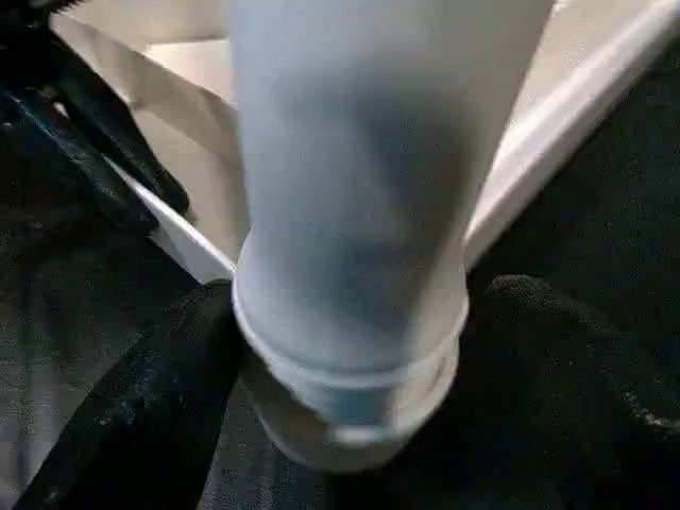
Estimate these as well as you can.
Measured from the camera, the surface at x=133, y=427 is 0.06 metres away.
